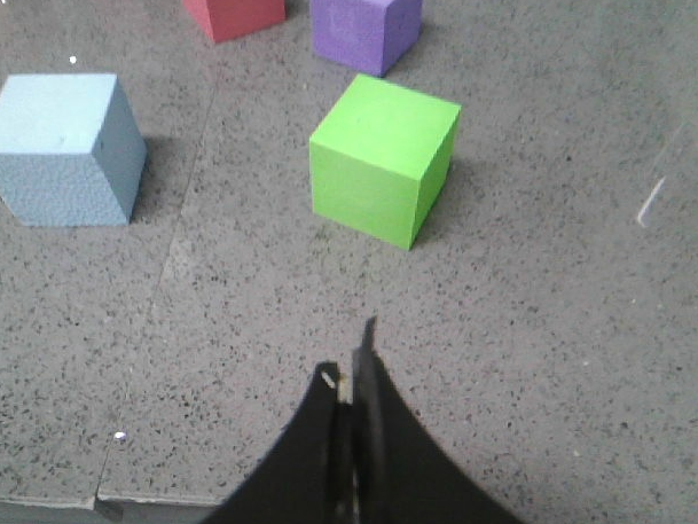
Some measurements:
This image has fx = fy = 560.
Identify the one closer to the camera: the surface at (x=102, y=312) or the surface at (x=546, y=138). the surface at (x=102, y=312)
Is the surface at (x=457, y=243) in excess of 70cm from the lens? nope
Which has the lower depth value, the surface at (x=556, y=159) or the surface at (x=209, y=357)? the surface at (x=209, y=357)
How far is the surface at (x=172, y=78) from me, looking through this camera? about 39.9cm
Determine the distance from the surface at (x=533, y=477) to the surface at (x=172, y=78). about 33.8cm
